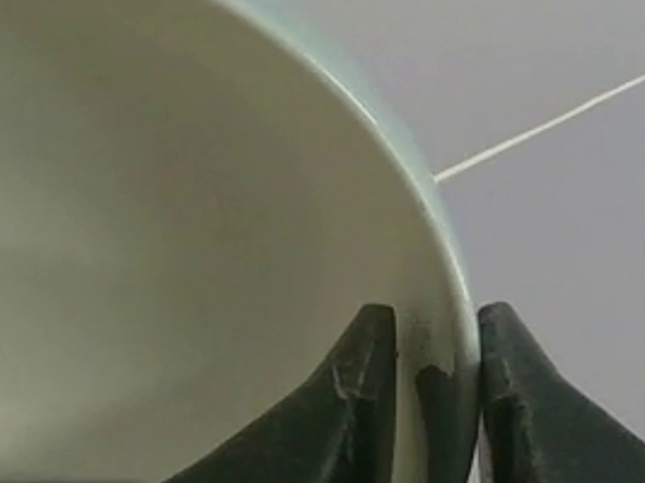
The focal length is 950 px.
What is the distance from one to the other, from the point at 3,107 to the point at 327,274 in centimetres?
5.7

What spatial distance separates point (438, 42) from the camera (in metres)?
0.404

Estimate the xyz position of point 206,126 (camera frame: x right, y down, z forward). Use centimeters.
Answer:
(-1.8, -1.8, 15.4)

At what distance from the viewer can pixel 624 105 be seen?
1.841 ft

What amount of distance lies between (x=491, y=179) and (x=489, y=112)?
75 mm

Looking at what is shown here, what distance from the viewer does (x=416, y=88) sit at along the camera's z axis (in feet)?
1.455

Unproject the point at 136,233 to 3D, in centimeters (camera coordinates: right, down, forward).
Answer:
(-3.1, -0.2, 16.8)

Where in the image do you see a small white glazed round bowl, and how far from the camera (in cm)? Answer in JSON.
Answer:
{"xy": [15, 305], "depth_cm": 17.2}

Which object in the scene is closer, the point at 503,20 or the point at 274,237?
the point at 274,237

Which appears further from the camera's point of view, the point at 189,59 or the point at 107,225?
the point at 107,225

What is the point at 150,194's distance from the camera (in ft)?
0.538

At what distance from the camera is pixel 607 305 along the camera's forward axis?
1.799 ft

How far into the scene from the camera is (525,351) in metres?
0.117

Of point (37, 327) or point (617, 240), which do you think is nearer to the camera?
point (37, 327)

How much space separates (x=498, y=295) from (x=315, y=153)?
441mm

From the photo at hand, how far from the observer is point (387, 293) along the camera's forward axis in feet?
0.494

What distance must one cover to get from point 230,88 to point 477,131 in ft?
1.337

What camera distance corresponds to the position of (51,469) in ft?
0.582
